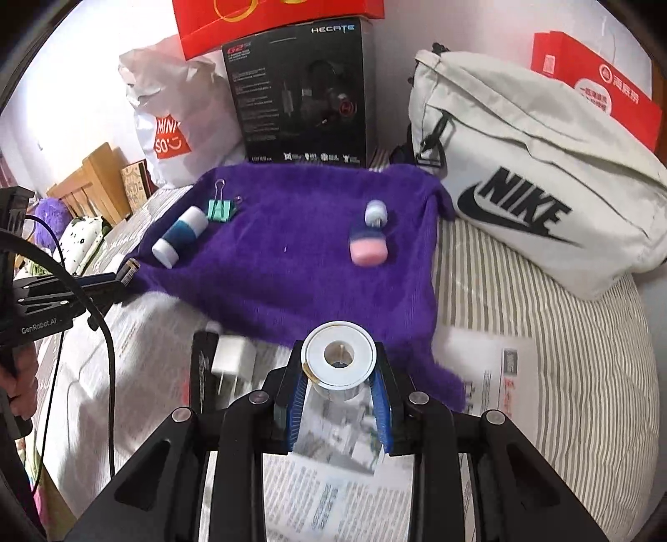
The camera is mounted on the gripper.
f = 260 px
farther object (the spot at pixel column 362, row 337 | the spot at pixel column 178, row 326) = spot at pixel column 178, row 326
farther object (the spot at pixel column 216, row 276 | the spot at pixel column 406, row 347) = spot at pixel column 216, row 276
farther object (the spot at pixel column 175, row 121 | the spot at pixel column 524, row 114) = spot at pixel column 175, row 121
